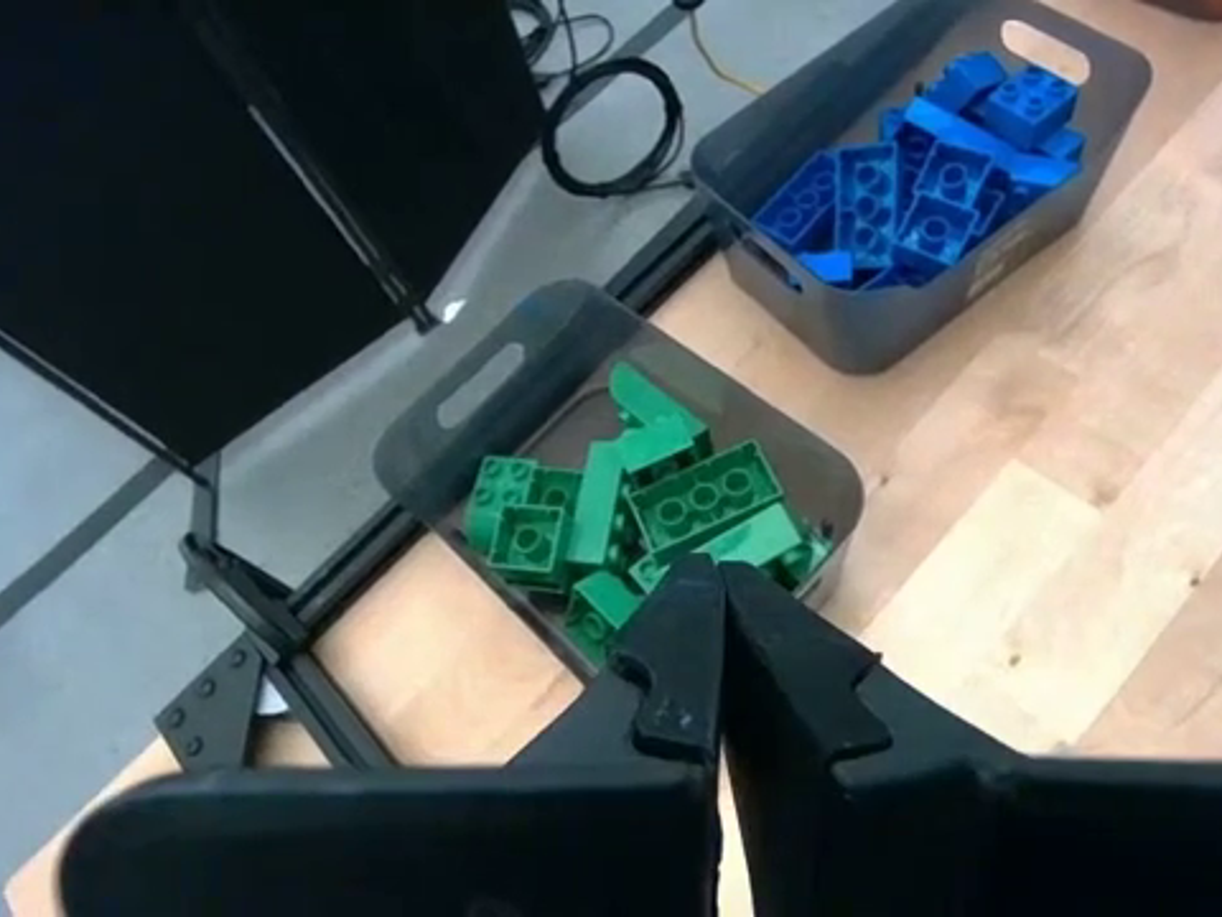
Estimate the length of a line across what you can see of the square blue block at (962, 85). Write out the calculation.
Actual span: about 3.9 cm
Edge pixels: (939, 104), (994, 59)
Span in the image = sqrt((994 - 939)^2 + (104 - 59)^2) = 71 px
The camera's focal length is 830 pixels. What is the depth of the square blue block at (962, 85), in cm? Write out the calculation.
Depth = focal length * actual span / span in the image = 830 * 3.9 / 71 = 45.6 cm
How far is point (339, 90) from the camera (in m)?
1.31
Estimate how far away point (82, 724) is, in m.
1.43
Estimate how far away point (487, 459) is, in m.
0.44
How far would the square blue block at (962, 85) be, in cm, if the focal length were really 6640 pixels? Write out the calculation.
Depth = focal length * actual span / span in the image = 6640 * 3.9 / 71 = 364.7 cm
